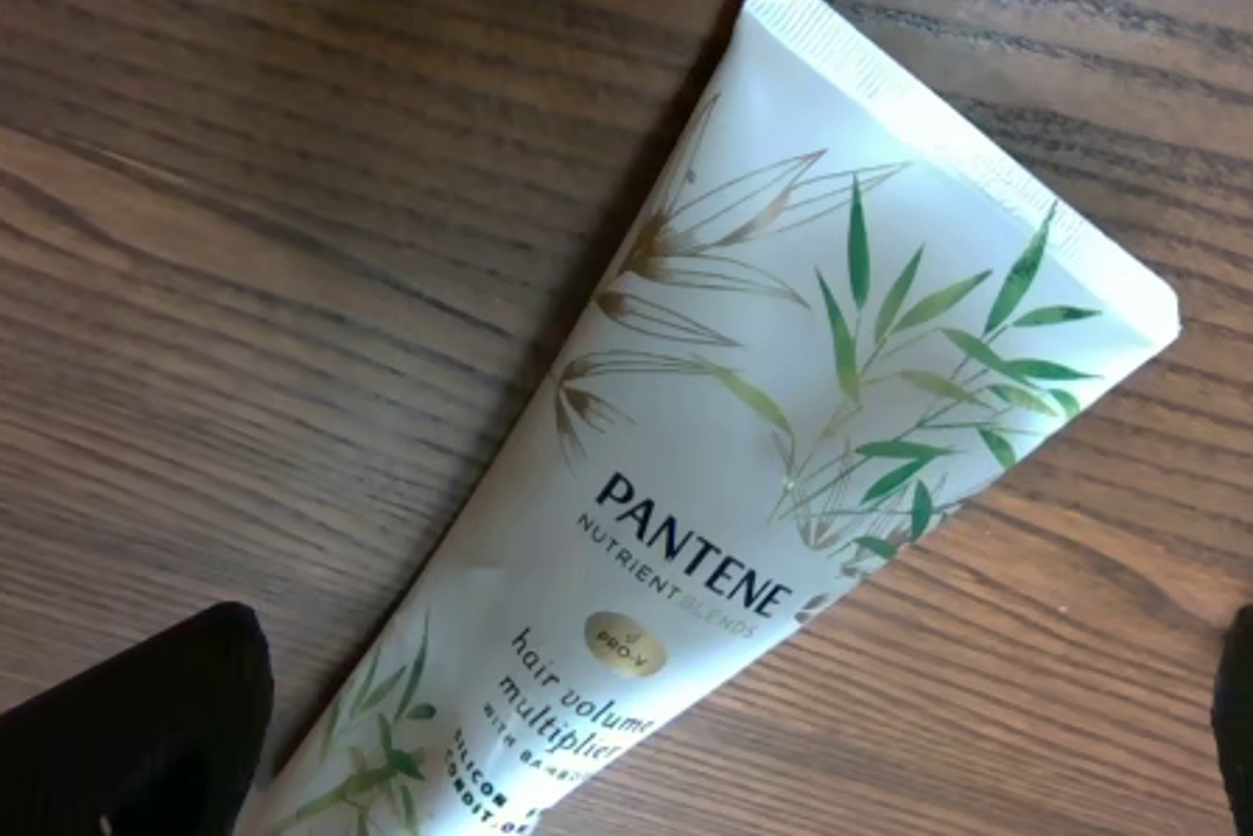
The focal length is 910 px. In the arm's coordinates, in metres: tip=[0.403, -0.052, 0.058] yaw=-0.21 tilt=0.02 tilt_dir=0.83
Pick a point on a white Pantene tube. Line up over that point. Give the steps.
White Pantene tube: pixel (868, 314)
Going straight down, the gripper lands at: (716, 482)
Offset right in the image ≈ 0.020 m
Offset up in the image ≈ 0.021 m
Image right, in the arm's axes = (cos(yaw), sin(yaw)) = (cos(-0.21), sin(-0.21)) = (0.978, -0.208)
Image up, in the arm's axes = (-sin(yaw), cos(yaw)) = (0.208, 0.978)
Move = offset right · image right + offset up · image up = 0.020 · (0.978, -0.208) + 0.021 · (0.208, 0.978) = (0.024, 0.016) m
New position = tip + move = (0.403, -0.052) + (0.024, 0.016) = (0.427, -0.036) m
Length of the move = √(0.024² + 0.016²) = 0.029 m
Lined up to begin with (within 0.02 m)? 0.029 ≥ 0.02, so no
